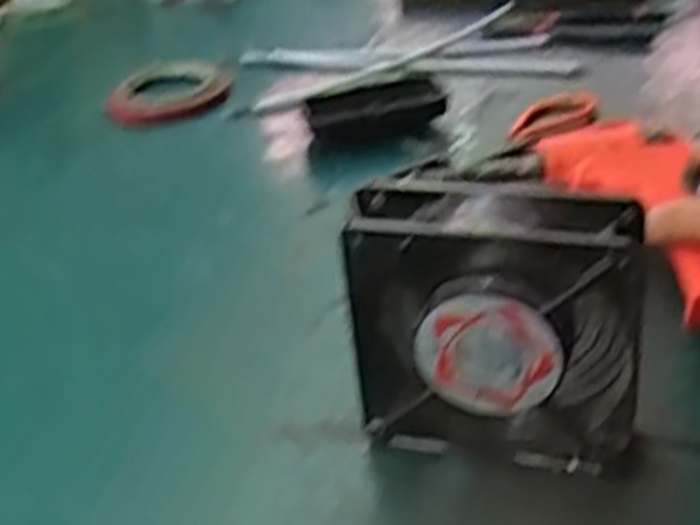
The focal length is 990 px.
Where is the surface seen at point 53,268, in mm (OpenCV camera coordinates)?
(-194, 4, 649)

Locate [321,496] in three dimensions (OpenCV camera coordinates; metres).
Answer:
(-0.013, 0.104, 0.442)

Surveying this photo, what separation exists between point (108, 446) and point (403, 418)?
0.502ft

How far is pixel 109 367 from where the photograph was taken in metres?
0.562

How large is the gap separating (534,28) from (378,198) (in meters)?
0.508

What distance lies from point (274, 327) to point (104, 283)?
0.431ft

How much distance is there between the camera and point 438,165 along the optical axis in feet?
1.999

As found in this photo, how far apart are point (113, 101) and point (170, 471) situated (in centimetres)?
47.9

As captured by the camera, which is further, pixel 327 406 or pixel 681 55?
pixel 681 55

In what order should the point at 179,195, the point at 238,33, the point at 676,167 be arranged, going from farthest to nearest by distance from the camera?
1. the point at 238,33
2. the point at 179,195
3. the point at 676,167

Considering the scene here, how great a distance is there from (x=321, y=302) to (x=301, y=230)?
102mm

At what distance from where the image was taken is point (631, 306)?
0.394 meters

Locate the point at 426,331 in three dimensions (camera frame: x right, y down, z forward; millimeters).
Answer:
(33, 29, 423)

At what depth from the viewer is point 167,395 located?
1.749 ft

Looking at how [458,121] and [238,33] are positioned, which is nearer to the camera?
[458,121]

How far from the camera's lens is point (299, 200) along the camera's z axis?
701 millimetres

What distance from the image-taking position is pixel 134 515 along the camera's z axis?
45.0 cm

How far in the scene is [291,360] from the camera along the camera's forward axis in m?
0.530

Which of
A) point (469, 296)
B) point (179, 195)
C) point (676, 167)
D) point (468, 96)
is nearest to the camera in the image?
point (469, 296)

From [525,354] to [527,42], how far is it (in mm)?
536

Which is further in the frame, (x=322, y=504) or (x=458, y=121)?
(x=458, y=121)

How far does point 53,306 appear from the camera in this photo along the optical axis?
61.2 centimetres

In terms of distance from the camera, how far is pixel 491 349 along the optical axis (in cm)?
42.3
